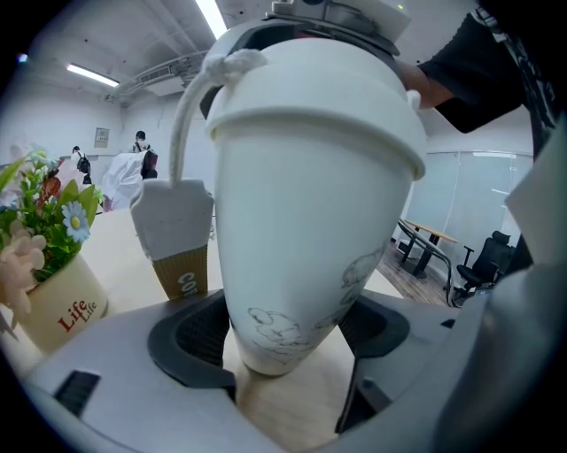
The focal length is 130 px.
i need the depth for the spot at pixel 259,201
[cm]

6.0cm

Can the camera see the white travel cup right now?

yes

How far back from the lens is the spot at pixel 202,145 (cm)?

237.8cm

